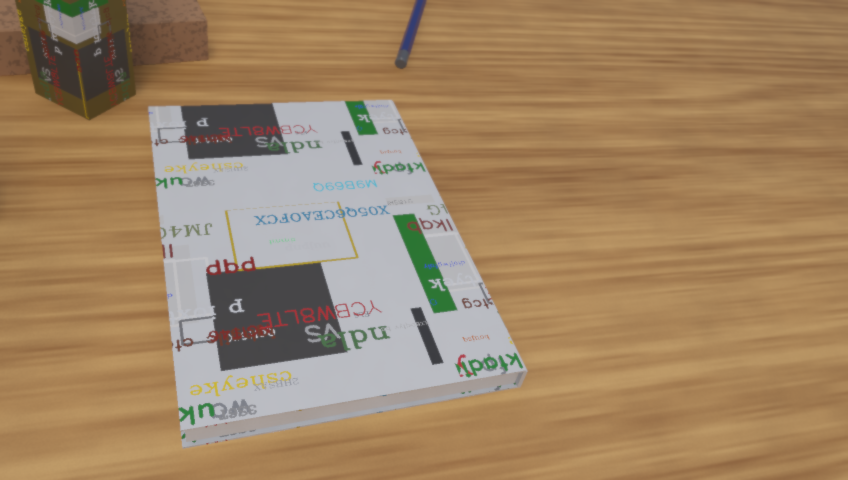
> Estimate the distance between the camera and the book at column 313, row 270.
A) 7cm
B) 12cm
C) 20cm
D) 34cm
D
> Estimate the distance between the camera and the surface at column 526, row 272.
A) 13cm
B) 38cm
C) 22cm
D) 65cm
B
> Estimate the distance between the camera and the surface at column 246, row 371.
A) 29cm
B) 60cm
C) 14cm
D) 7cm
A
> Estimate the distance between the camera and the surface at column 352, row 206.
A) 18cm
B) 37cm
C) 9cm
B
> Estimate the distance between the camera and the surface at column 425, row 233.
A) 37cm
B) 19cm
A
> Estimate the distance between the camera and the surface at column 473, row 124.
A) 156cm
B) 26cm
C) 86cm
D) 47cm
D
